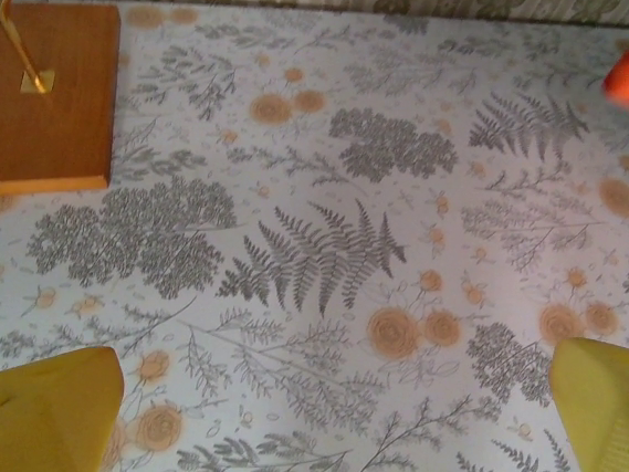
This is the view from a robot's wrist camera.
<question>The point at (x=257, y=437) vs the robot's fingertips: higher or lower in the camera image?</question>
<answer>lower</answer>
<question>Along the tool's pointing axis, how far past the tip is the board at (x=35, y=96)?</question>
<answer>12.1 inches</answer>
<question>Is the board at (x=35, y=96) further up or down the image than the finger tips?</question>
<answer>up</answer>
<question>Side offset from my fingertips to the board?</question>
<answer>10.1 inches to the left</answer>
